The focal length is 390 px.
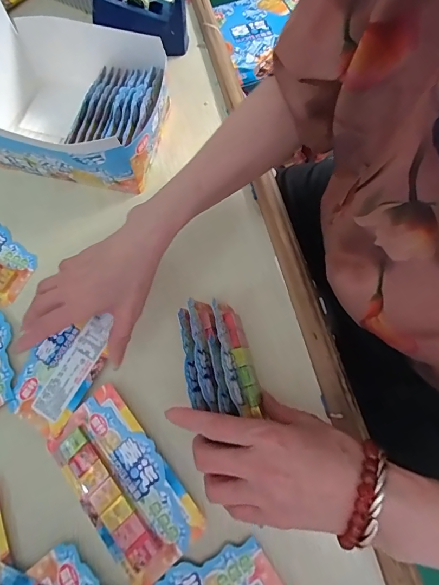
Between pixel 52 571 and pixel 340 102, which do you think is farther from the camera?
pixel 52 571

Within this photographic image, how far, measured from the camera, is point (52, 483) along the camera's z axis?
37.7 cm

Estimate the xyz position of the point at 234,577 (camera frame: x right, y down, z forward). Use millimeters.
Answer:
(10, 218, 350)

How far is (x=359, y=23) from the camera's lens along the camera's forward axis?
228 mm

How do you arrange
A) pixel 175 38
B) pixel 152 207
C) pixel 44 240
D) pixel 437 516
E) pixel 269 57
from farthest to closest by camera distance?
pixel 269 57, pixel 175 38, pixel 44 240, pixel 152 207, pixel 437 516

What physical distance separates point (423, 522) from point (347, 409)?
11.9 cm

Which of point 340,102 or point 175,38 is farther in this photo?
point 175,38

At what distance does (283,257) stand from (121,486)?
10.55 inches

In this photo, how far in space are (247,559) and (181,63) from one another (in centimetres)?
59.2

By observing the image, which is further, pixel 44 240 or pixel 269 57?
pixel 269 57

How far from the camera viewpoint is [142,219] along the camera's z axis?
0.338 metres

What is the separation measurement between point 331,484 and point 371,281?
0.470 ft

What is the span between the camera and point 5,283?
0.420 m

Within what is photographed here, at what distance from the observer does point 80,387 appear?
0.388 meters

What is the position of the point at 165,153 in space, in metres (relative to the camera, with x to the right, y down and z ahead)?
(-0.074, -0.192, 0.492)

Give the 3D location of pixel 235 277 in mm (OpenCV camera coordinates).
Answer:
(16, -22, 442)

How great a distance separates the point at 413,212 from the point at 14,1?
69.4 centimetres

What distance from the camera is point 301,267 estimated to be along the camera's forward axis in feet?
1.391

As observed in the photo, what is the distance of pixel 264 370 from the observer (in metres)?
0.413

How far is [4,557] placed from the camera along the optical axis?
0.348 meters

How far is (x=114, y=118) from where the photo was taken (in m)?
0.411

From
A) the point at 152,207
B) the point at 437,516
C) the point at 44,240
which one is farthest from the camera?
the point at 44,240

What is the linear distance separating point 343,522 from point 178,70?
21.78 inches
